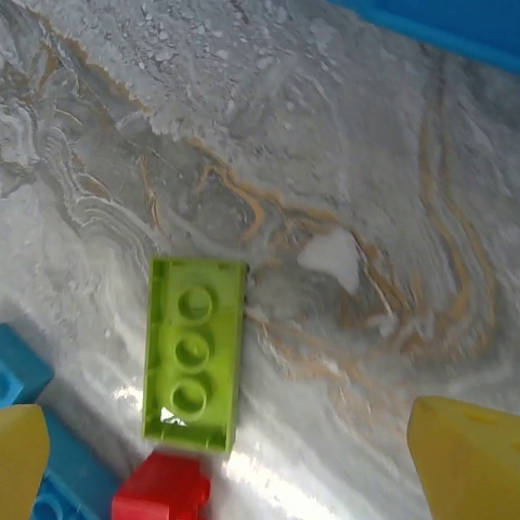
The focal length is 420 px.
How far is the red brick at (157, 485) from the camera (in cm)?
14.5
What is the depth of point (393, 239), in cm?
13.8
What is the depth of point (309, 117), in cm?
14.4
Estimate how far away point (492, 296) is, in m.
0.13
